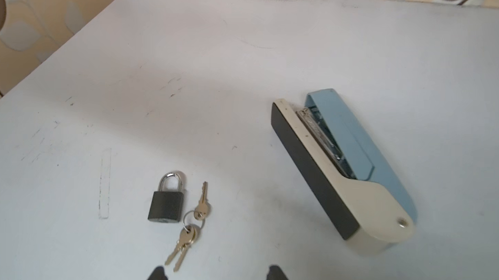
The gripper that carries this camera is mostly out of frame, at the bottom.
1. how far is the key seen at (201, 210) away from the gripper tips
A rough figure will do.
approx. 138 mm
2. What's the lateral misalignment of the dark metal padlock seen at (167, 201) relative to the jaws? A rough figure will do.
left: 50 mm
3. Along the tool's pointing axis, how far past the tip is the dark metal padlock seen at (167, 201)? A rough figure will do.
approx. 126 mm
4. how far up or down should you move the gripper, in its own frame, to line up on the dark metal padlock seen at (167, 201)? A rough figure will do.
down: 64 mm
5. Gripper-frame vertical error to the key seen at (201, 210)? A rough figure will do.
down: 70 mm
